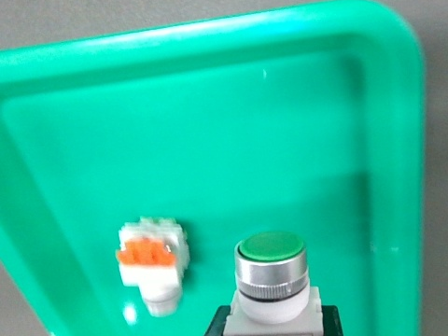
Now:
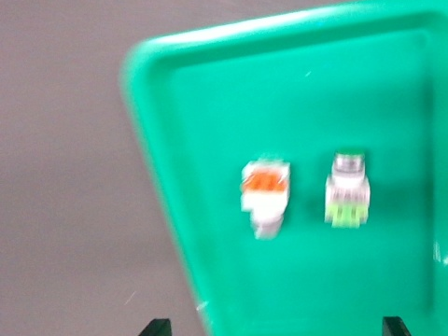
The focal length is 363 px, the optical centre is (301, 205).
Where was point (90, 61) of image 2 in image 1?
out of view
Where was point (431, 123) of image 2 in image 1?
[366, 172]
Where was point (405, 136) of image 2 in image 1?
[334, 188]
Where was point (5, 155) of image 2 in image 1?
out of view
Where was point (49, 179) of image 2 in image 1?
out of view
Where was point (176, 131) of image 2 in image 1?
[22, 183]
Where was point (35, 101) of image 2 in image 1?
out of view
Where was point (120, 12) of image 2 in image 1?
out of view
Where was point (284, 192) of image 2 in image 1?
[173, 266]
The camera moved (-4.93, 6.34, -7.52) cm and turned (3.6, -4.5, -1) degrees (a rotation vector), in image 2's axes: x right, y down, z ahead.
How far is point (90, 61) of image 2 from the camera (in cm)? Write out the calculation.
Same point in image 1: out of view, so can't triangulate
Depth by eye ≈ 30.2 cm
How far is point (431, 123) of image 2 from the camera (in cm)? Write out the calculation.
Same point in image 1: (366, 172)
Lens distortion: small
Without the rotation = (366, 172) rotated by (-3.6, 4.5, 1) degrees = (396, 196)
Shift in y = 196 − 123 = 73 px
Pixels from centre = 196 − 205 = -9 px
Depth = (focal length × move down − pixels from centre × move ahead) / shift = (363 × 6.34 − (-9) × (-7.52)) / 73 = (2301.42 − 67.68) / 73 = 2233.74 / 73 = 30.6 cm
